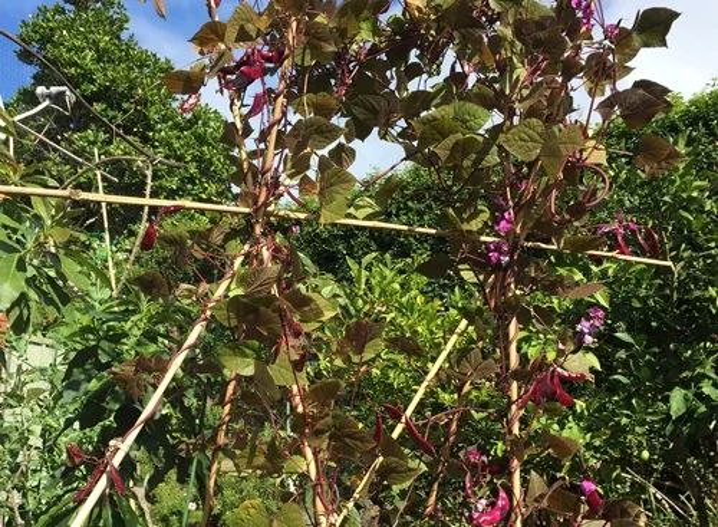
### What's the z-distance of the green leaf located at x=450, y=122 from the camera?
That's 1.94 m.

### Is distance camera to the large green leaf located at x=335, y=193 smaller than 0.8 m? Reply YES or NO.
NO

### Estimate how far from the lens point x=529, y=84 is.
Approximately 2.00 m.

